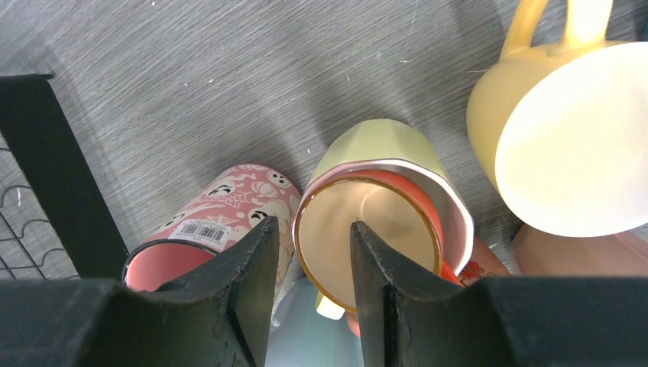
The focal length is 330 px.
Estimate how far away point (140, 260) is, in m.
0.180
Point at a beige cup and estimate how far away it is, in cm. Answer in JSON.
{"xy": [381, 144], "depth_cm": 15.7}
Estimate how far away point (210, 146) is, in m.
0.274
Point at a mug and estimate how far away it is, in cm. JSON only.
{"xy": [556, 111], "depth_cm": 13.2}
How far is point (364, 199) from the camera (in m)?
0.163
